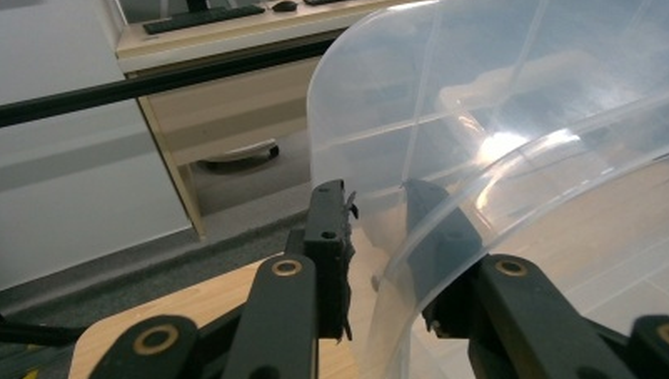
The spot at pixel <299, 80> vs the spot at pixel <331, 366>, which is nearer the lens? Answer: the spot at pixel <331, 366>
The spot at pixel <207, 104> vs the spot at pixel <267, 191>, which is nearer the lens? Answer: the spot at pixel <207, 104>
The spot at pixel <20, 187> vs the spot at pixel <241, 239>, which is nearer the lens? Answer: the spot at pixel <20, 187>
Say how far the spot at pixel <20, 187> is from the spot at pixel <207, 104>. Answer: 0.61 meters
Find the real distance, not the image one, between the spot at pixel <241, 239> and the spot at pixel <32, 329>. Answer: 0.66 meters
